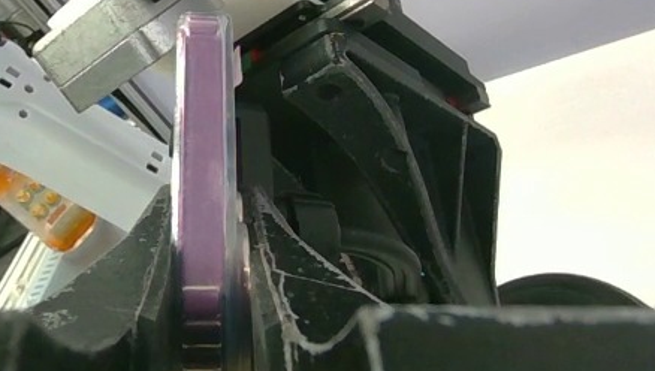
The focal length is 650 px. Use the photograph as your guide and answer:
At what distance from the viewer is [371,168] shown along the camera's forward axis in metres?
0.203

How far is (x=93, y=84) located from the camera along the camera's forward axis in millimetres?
165

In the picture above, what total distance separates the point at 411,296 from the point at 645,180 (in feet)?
1.068

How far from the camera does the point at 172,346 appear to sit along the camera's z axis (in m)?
0.095

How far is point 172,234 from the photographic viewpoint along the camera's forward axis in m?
0.107

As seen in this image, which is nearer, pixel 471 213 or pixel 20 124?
pixel 471 213

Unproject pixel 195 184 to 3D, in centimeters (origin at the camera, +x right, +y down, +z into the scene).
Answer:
(-2.3, 0.0, 10.8)

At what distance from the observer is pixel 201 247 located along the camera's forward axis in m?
0.105

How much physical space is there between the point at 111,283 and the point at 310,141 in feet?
0.438

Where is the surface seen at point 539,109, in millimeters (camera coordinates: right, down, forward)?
(176, -66, 580)

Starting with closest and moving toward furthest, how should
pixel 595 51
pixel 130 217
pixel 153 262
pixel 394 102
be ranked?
pixel 153 262 < pixel 394 102 < pixel 130 217 < pixel 595 51

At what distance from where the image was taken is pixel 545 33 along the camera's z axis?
2.155 feet

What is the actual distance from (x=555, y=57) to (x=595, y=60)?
9.0 cm

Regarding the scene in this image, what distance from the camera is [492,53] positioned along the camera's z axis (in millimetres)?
682

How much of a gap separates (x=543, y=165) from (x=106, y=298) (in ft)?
1.638

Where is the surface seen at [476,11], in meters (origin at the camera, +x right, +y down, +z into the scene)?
(0.142, -0.171, 0.647)

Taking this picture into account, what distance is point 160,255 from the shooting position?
3.83 inches

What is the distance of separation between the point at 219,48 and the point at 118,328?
0.067 metres

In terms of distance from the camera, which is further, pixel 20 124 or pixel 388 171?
pixel 20 124

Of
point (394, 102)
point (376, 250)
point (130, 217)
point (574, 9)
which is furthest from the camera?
point (574, 9)

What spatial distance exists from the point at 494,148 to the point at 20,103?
259mm

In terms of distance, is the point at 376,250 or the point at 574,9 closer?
the point at 376,250

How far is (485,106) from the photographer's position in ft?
0.815
